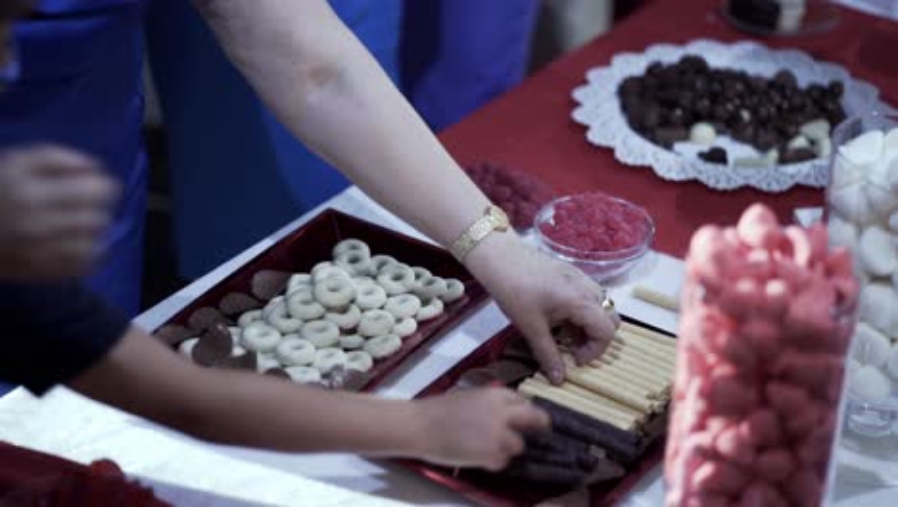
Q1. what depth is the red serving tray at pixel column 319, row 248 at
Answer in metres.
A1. 2.08 meters

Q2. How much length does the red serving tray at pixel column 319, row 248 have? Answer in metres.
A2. 0.33 meters

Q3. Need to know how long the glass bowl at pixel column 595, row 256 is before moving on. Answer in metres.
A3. 0.12 meters

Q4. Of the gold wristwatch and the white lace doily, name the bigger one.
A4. the white lace doily

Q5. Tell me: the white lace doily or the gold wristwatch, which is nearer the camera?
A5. the gold wristwatch

